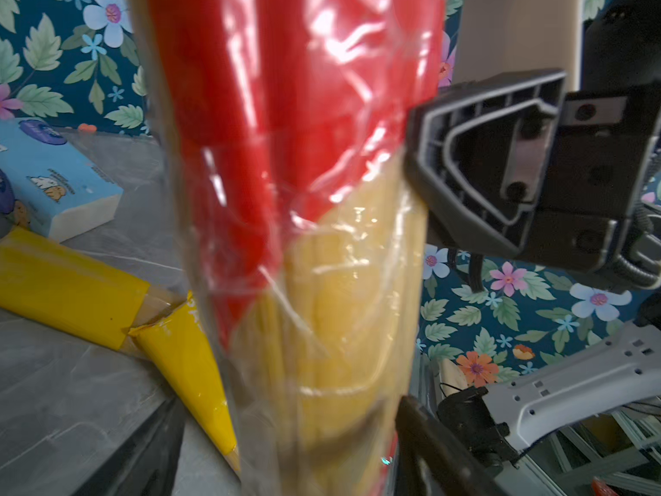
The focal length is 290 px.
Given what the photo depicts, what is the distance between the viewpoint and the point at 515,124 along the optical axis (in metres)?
0.12

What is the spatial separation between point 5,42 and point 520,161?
58.2 cm

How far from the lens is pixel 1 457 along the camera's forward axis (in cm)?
17.7

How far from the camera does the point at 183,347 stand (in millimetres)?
285

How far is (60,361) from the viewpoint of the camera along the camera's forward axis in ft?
0.77

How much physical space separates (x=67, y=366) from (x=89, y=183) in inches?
7.78

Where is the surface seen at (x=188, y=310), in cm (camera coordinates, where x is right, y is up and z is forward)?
(-16.1, -6.6, 30.7)

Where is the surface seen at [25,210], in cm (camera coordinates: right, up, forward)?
(-32.2, 3.7, 26.4)

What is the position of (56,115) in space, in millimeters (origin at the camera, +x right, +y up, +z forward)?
(-458, 208, 426)

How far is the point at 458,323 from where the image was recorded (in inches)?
28.59

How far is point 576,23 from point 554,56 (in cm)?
1.1

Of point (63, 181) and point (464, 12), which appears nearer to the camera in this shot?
point (464, 12)

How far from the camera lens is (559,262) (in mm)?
122

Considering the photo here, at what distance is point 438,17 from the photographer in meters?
0.07

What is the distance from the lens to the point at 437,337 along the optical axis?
74.9cm

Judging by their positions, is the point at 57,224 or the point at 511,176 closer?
the point at 511,176

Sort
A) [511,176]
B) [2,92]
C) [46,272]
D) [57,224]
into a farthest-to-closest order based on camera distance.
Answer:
[2,92] → [57,224] → [46,272] → [511,176]

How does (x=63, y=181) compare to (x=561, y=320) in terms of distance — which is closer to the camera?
(x=63, y=181)

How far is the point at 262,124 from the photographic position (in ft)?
0.16

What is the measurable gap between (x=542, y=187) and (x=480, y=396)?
14.90 inches

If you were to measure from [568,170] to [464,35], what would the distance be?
0.07 m

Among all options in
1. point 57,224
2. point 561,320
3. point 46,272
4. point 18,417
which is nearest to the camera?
point 18,417

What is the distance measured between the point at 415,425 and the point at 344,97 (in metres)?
0.08
